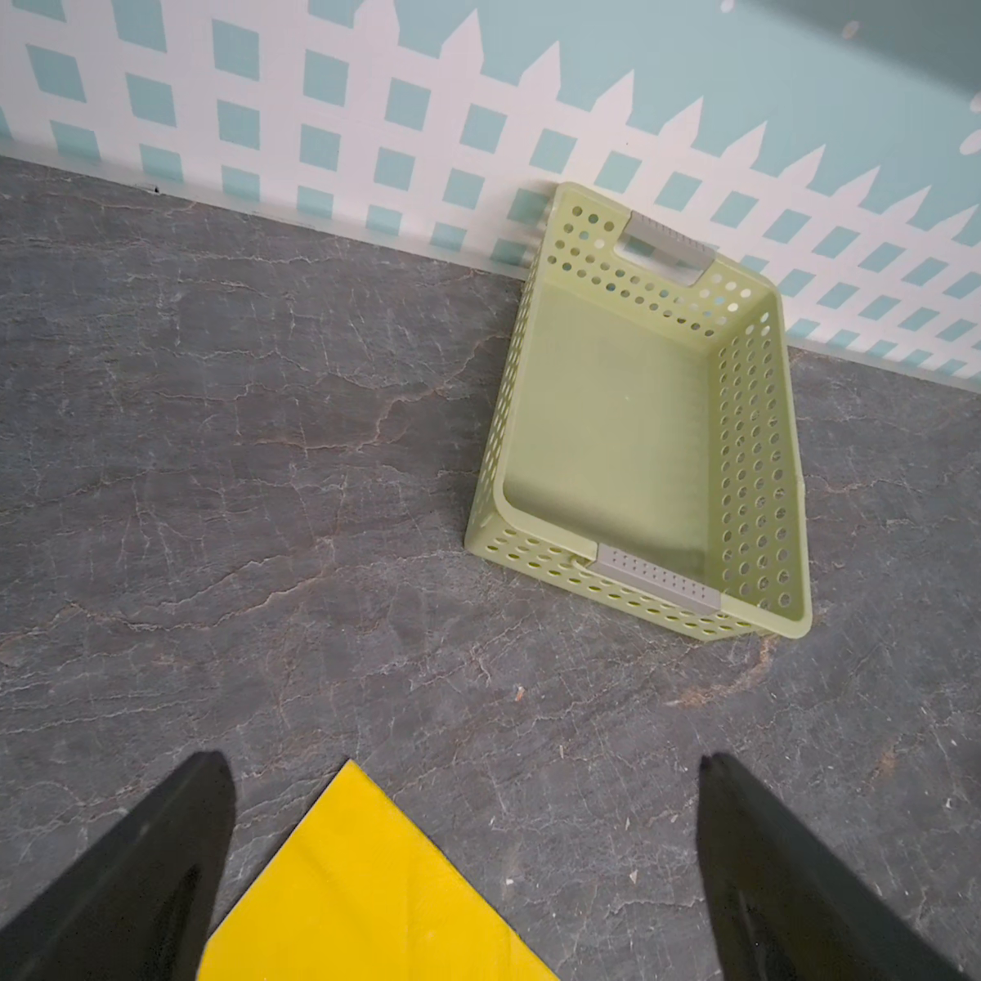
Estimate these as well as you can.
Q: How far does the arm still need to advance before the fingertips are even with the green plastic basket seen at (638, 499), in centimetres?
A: 31.2 cm
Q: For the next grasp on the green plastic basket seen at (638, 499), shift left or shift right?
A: Right
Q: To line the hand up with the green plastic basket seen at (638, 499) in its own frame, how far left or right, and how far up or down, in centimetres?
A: 14.3 cm right, then 12.1 cm down
